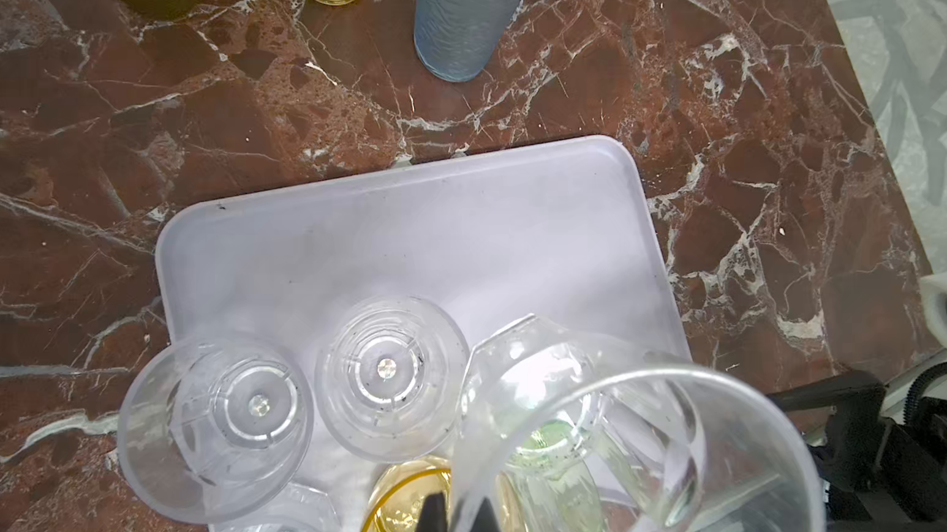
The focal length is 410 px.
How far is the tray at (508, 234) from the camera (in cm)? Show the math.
Real size: about 38.9 cm
Edges: (158, 276), (659, 246)
Size in pixels = sqrt((659 - 158)^2 + (276 - 246)^2) = 502 px
Depth = focal length * real size / size in pixels = 410 * 38.9 / 502 = 31.8 cm
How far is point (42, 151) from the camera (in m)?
0.273
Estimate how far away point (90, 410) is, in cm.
26.1
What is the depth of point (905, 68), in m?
0.494
